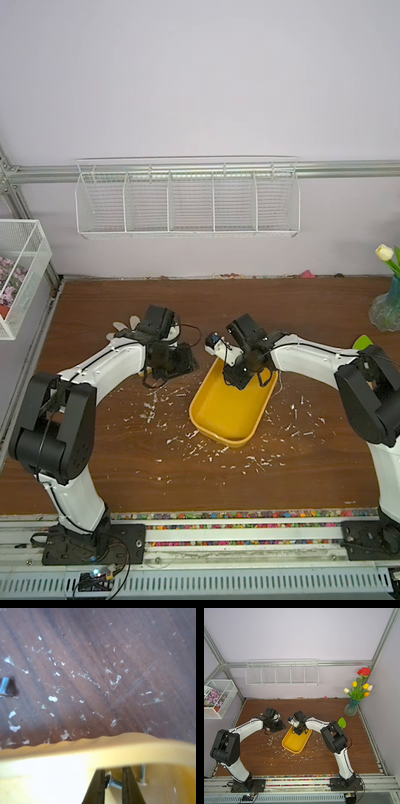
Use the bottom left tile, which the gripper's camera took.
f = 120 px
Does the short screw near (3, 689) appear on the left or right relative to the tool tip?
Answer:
left
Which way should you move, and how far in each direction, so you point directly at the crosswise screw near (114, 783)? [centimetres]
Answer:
right: 0.2, then down: 0.8
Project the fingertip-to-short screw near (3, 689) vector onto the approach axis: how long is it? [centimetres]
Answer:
2.9
